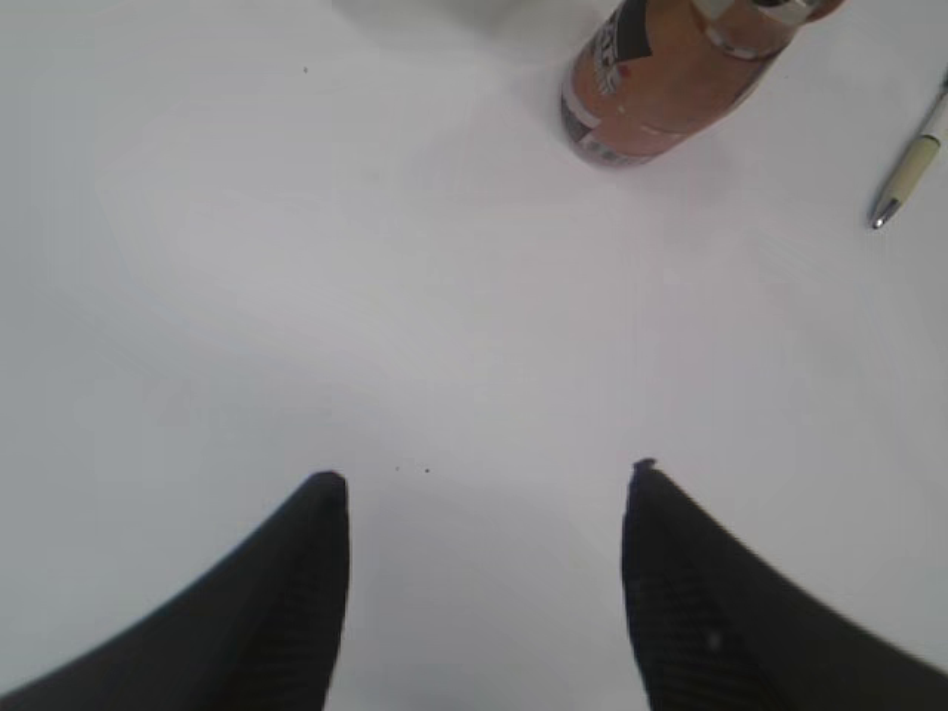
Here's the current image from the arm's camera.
What is the remaining forward travel for the fingers to reach the bottle at 670,65? Use cm.
15.7 cm.

To grab the pen at 926,144, do I steer left or right?
Right.

In the wrist cam view, is the bottle at 670,65 up or down from where the gripper points, and by how much? Use cm.
Up 6.8 cm.

Give me the side offset to the bottle at 670,65, measured from the fingertips. Use cm.
Right 6.1 cm.

how far in front of the tool tip is the pen at 926,144, along the approach
Use cm.
27.1 cm.

